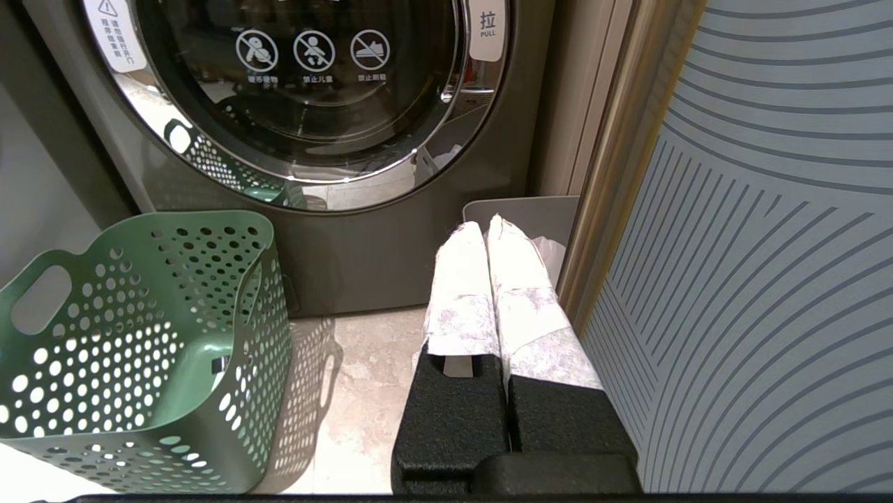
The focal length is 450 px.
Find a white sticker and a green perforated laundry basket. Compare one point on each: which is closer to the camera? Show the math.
White sticker: pixel (107, 30), depth ≈ 54.5 cm
Green perforated laundry basket: pixel (141, 386), depth ≈ 76.2 cm
Comparison: 54.5 < 76.2
Answer: white sticker
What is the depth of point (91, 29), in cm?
54.7
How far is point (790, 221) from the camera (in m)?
0.250
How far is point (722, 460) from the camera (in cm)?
33.8
